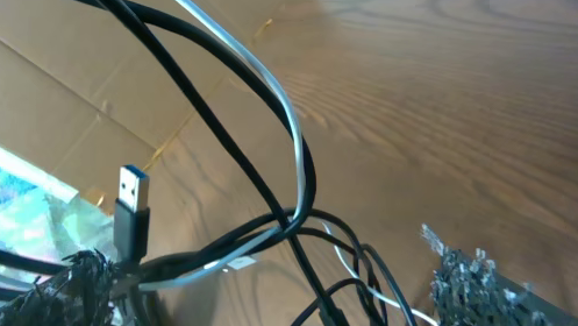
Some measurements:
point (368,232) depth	0.421 m
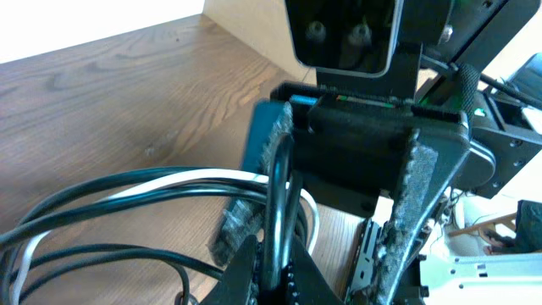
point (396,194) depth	0.105 m
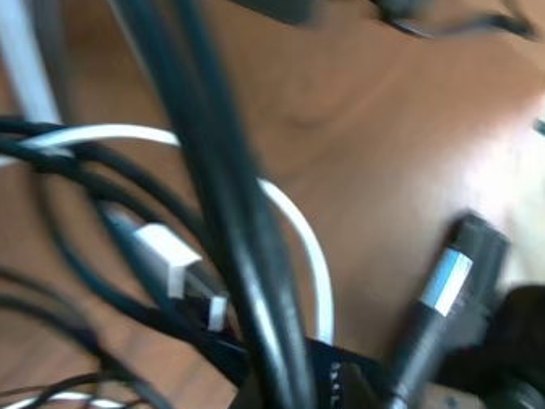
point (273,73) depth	0.523 m
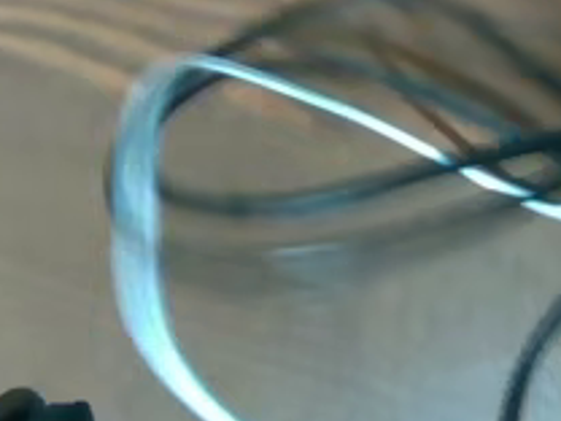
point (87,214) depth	0.307 m
